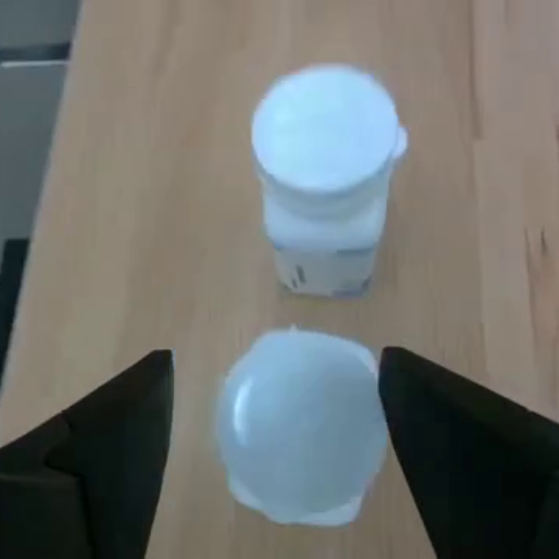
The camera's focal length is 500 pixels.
> How far to the left or right of where the gripper is pointing is the white bottle at pixel x=329, y=137? Reply in plain English.
I'd say 0.6 inches right.
> If the end effector travels 0.66 inches straight along where it's pointed, does it stop short of the white bottle at pixel x=329, y=137? (yes/no)
Yes
